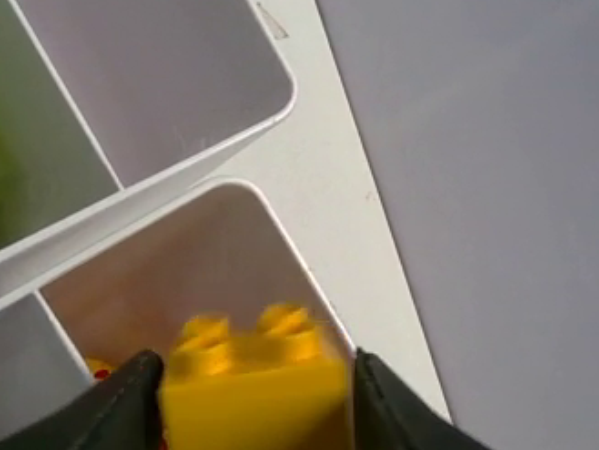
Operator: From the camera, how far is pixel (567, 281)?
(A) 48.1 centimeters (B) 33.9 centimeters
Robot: (B)
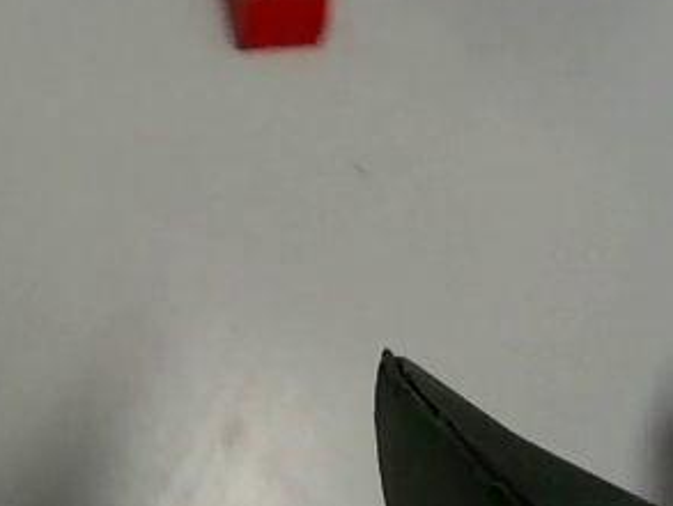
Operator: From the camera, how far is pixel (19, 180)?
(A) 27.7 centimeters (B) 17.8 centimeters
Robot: (A)
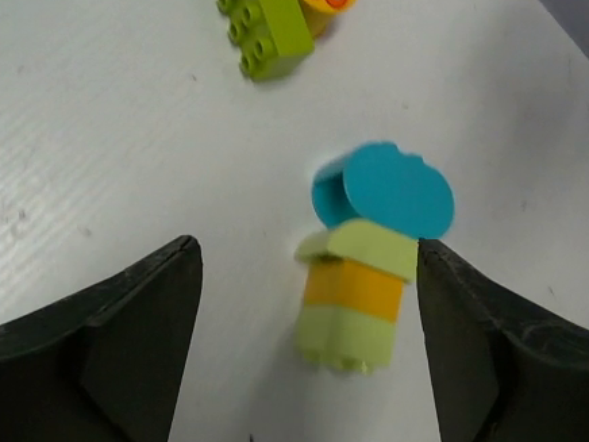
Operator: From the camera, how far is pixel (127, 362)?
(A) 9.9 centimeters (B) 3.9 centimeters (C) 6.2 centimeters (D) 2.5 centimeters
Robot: (A)
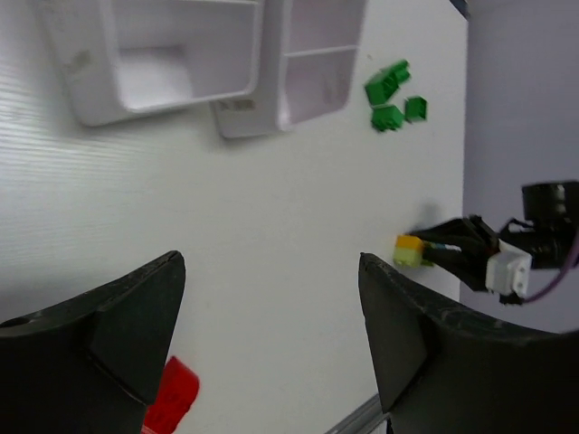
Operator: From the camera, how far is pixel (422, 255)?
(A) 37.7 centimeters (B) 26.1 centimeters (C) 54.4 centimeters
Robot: (C)
